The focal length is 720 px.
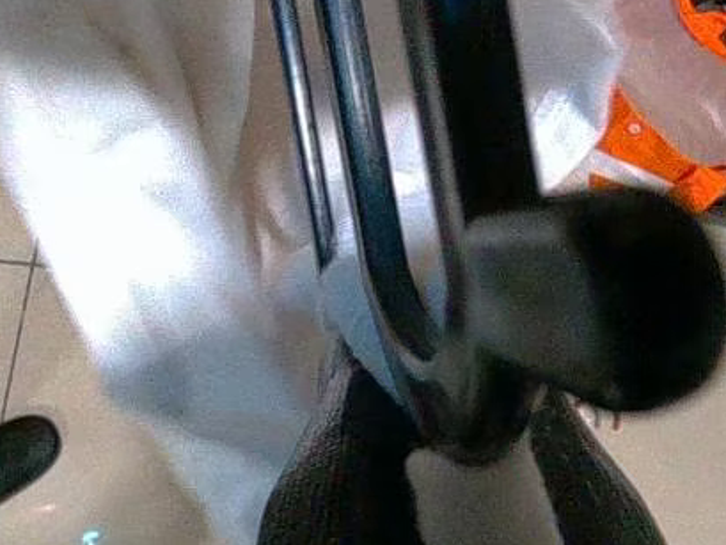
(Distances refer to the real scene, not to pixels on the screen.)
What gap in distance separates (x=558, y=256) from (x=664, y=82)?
762mm

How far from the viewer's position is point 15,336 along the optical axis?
2.450ft

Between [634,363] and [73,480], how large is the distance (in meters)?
0.750

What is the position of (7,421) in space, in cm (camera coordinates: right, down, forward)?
(-35.3, 14.8, 70.8)

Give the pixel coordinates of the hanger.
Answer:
(368,194)

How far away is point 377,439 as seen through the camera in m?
0.066

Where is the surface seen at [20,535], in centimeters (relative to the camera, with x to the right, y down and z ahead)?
(-32.5, 25.0, 67.6)

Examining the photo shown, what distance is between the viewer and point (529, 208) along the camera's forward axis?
0.188 feet

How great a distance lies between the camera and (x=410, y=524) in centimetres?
6.2

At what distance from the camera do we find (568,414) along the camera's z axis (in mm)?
67

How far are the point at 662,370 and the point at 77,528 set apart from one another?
744 millimetres

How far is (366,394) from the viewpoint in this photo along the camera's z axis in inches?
2.76

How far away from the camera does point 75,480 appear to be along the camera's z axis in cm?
70.4

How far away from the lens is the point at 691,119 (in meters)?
0.726
